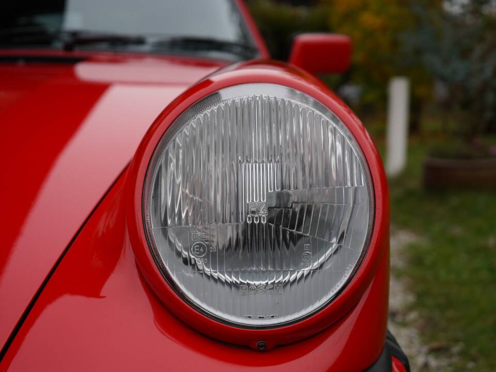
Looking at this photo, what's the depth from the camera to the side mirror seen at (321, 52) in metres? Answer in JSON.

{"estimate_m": 2.35}

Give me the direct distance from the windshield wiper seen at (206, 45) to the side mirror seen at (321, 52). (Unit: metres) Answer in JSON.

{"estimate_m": 0.36}

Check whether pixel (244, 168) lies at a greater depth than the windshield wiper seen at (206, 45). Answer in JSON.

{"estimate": false}

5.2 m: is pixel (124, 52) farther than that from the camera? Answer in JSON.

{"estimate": false}

